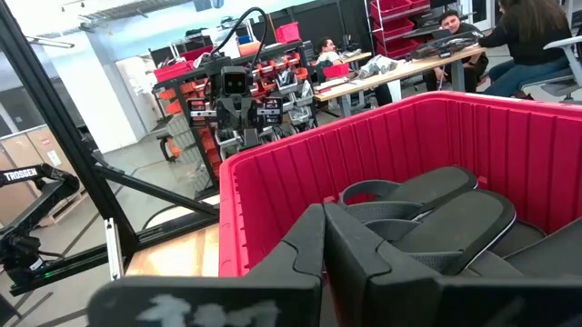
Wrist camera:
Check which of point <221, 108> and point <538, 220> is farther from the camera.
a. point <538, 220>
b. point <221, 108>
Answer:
b
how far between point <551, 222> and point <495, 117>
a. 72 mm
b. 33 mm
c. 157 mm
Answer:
c
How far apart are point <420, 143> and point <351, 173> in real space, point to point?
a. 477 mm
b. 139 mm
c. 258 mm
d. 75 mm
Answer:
b
